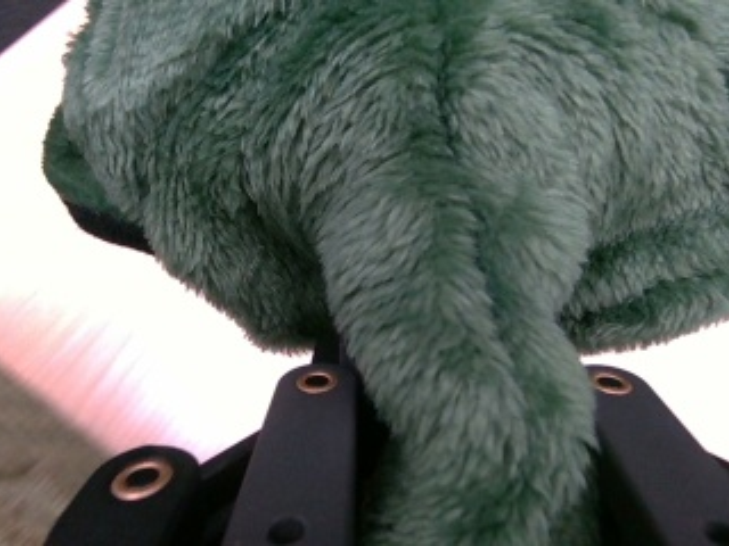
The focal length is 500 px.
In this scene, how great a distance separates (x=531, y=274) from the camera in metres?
0.068

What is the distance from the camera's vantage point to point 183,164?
0.262 ft

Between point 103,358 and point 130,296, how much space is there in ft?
0.122

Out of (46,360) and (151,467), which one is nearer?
(151,467)

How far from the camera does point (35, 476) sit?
0.187 metres

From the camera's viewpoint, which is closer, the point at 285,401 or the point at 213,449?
the point at 285,401

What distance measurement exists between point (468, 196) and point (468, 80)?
0.054 ft

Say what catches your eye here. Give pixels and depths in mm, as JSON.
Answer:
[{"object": "green plush toy", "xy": [454, 376], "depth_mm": 64}]

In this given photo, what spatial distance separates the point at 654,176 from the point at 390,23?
49 mm

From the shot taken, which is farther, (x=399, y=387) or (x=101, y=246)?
(x=101, y=246)

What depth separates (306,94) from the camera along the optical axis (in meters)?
0.073

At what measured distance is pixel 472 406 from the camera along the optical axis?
6.2cm

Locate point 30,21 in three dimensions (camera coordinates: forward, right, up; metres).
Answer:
(1.378, -0.901, 0.682)

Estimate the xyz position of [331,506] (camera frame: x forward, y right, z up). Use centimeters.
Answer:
(5.2, -0.3, -2.4)

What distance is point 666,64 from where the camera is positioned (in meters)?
0.076

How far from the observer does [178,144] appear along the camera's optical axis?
0.260ft

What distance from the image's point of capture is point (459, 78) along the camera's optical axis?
0.069 meters

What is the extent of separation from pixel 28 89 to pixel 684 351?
461 millimetres
